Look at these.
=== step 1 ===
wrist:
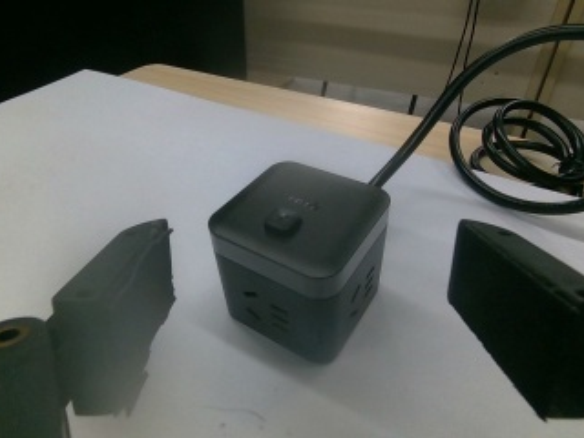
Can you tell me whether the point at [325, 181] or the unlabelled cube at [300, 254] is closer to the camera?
the unlabelled cube at [300, 254]
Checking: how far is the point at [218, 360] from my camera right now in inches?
6.9 inches
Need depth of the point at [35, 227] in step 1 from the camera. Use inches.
9.9 inches
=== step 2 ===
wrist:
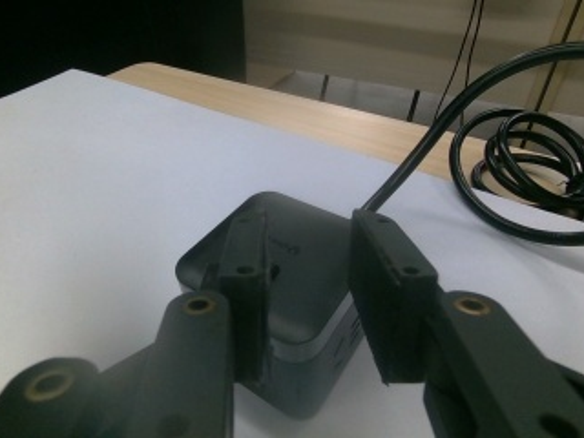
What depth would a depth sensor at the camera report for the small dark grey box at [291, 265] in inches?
5.5 inches
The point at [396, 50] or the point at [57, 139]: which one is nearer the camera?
the point at [57, 139]
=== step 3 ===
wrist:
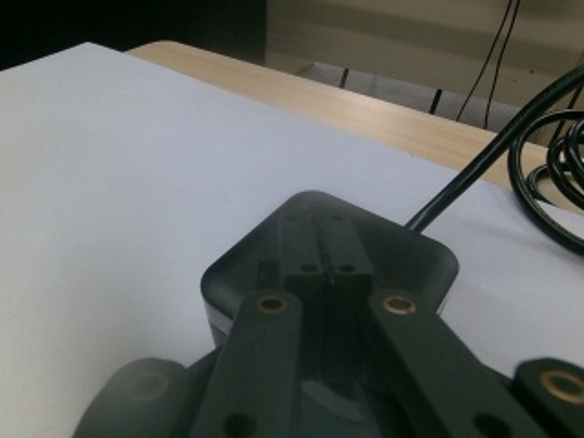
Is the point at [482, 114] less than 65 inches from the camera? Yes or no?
yes
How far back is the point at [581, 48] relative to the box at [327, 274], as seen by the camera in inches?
38.3 inches
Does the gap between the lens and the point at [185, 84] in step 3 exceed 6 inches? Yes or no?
yes
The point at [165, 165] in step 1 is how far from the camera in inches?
12.0 inches
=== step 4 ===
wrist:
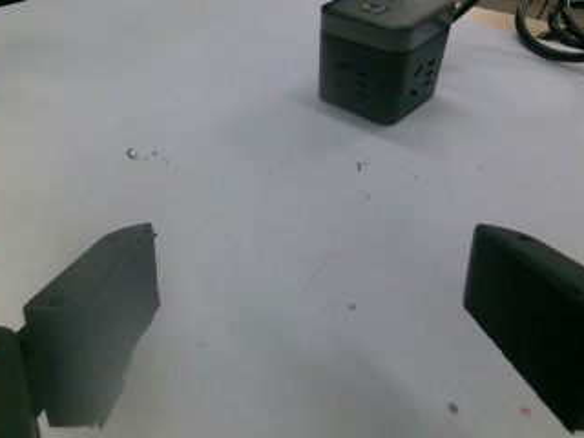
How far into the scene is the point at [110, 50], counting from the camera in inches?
13.1 inches
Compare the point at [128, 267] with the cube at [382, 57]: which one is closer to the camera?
the point at [128, 267]
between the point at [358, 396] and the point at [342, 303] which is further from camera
the point at [342, 303]
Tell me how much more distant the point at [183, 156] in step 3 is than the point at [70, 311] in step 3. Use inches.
3.6 inches
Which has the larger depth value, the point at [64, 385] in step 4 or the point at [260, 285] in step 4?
the point at [260, 285] in step 4
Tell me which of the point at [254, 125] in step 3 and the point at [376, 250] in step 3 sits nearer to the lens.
the point at [376, 250] in step 3
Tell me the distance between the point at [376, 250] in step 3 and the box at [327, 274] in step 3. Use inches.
1.0 inches
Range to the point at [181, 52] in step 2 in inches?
37.8 inches
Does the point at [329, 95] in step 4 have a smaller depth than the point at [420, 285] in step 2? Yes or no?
no
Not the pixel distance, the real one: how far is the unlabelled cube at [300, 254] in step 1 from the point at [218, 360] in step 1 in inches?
2.7 inches
